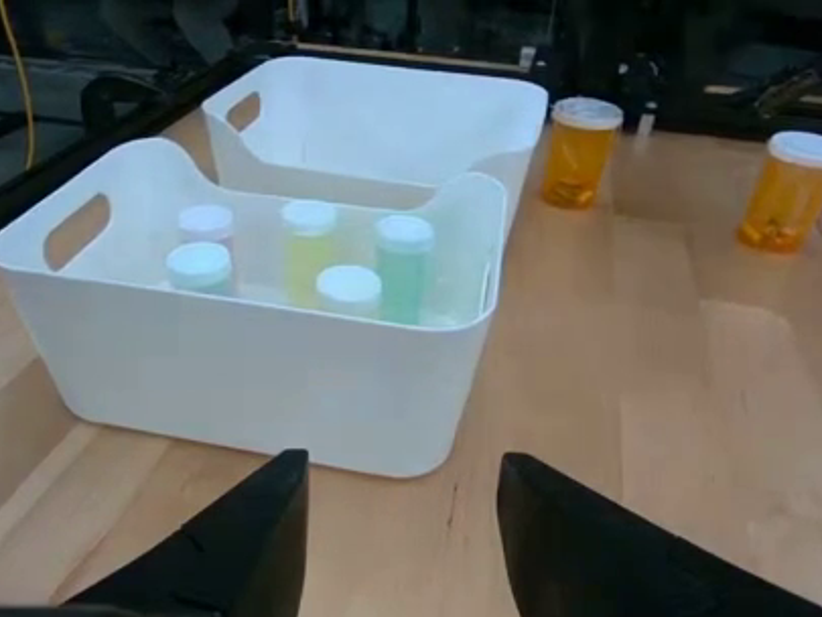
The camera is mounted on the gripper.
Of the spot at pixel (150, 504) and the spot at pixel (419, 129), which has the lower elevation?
The spot at pixel (150, 504).
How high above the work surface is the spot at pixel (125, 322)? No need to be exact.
6 cm.
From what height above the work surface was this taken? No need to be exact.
20 cm.
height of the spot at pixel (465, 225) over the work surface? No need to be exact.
6 cm.
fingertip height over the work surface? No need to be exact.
12 cm.
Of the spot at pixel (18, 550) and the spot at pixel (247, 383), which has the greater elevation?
The spot at pixel (247, 383).
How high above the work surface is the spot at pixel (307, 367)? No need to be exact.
6 cm.
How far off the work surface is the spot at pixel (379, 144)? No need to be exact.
3 cm.
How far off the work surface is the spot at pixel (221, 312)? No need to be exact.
7 cm.
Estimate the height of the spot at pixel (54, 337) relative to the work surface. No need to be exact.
5 cm.
